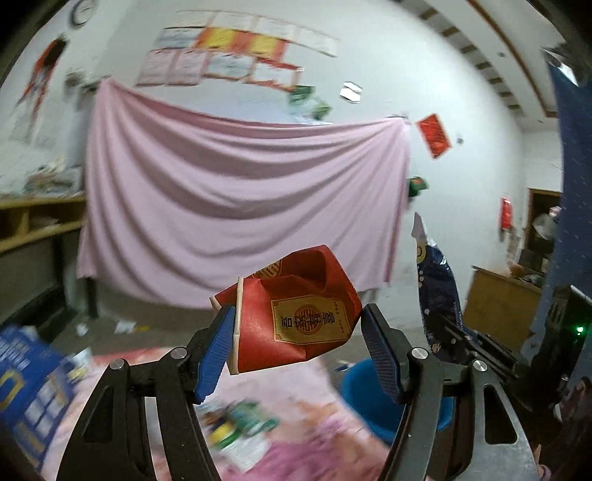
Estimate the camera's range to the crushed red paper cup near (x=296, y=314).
126 millimetres
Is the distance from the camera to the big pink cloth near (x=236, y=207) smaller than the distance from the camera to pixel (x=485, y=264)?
Yes
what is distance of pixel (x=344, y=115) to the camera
1144 millimetres
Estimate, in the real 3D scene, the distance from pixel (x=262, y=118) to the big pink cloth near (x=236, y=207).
488 millimetres
